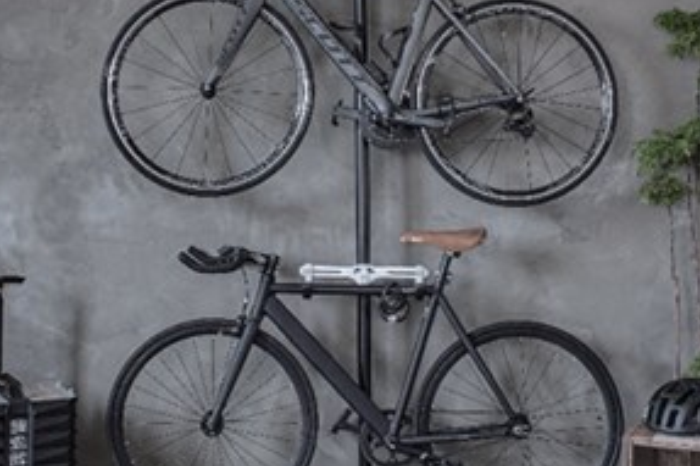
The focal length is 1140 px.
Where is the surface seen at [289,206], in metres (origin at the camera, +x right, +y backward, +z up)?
(-0.23, -4.32, 0.10)

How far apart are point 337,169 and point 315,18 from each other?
621mm

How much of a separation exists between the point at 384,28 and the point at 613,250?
3.96 feet

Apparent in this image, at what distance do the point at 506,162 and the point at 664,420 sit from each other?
4.07ft

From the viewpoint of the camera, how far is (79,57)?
169 inches

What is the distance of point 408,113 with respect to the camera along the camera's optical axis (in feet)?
13.2

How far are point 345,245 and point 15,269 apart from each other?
48.9 inches

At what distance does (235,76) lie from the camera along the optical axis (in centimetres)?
429

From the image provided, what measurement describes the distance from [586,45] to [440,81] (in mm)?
557

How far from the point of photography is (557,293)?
4341 mm

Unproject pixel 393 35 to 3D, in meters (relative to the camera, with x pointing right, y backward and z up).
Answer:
(0.16, -4.13, 0.72)

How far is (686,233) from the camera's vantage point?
4.33 m

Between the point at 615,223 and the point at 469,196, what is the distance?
582 mm

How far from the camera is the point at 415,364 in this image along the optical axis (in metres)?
4.10

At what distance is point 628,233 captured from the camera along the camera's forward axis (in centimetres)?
435

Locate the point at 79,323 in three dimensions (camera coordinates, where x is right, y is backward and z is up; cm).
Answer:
(-102, -432, -34)

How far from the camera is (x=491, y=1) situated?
4132mm

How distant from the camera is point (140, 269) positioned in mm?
4315
